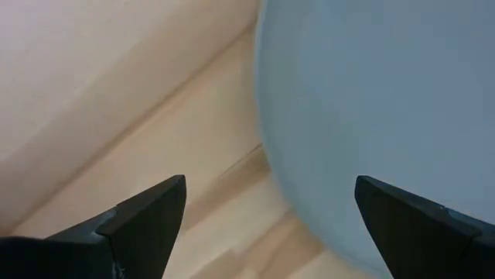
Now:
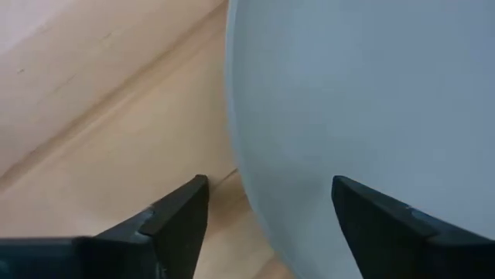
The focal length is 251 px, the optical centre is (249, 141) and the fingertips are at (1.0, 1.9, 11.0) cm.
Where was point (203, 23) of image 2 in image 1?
[239, 39]
